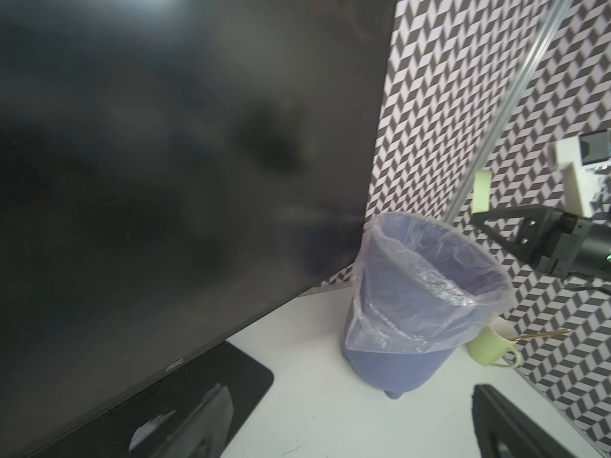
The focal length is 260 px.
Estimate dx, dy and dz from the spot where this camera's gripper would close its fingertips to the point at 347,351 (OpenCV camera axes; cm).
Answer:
(7.0, 15.6, 36.4)

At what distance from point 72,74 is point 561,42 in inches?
35.93

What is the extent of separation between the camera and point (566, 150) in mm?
255

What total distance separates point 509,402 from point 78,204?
0.748ft

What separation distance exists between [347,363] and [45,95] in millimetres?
521

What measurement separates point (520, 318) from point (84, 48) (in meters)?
0.919

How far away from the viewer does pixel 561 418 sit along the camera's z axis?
0.512 metres

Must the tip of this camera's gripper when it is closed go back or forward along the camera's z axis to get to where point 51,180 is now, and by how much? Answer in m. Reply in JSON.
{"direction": "forward", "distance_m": 0.063}

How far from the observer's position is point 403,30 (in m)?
0.440

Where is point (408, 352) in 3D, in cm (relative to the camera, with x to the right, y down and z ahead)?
(15.2, 17.0, 35.7)

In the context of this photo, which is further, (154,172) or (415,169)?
(415,169)

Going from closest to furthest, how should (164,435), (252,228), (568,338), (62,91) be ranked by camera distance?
(164,435) < (62,91) < (252,228) < (568,338)

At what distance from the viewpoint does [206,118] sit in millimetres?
206

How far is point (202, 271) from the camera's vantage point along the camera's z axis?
9.72 inches

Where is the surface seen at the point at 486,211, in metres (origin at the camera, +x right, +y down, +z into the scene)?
(0.229, -0.021, 0.304)

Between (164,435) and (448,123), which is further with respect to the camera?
(448,123)

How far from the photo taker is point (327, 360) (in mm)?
495

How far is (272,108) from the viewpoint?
0.249 meters

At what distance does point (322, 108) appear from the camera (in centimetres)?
30.0

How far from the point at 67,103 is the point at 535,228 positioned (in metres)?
0.406

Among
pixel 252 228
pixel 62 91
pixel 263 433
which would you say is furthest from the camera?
pixel 263 433

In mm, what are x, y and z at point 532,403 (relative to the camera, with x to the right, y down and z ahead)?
(524, 377, 527)

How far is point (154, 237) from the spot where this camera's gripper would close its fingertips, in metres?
0.172

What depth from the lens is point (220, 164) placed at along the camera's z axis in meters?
0.228

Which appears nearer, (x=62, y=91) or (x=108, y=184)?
(x=62, y=91)

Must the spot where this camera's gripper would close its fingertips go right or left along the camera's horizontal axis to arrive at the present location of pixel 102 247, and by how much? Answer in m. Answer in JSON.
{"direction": "left", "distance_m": 0.141}

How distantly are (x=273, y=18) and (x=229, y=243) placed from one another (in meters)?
0.187
